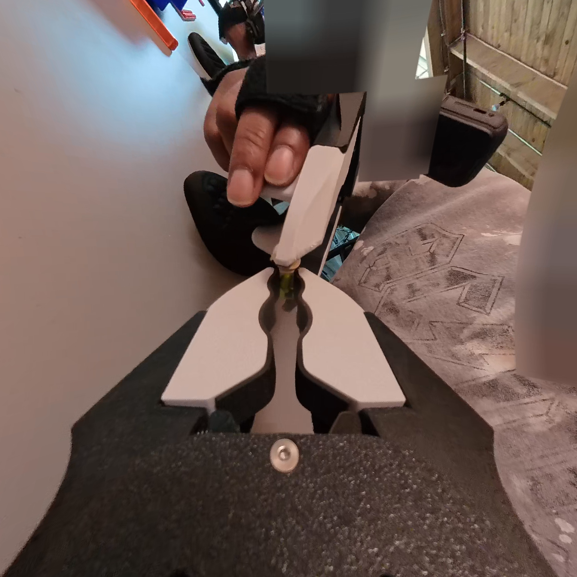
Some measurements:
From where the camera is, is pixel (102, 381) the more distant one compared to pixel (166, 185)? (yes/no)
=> No
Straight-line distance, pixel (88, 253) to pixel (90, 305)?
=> Around 1.3 inches
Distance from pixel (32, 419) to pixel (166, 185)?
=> Around 7.9 inches
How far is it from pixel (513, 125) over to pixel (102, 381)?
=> Around 226.9 inches
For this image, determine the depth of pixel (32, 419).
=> Around 3.8 inches
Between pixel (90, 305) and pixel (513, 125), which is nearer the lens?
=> Pixel (90, 305)
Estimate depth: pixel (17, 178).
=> Around 5.2 inches
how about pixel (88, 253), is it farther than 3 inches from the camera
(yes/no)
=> Yes
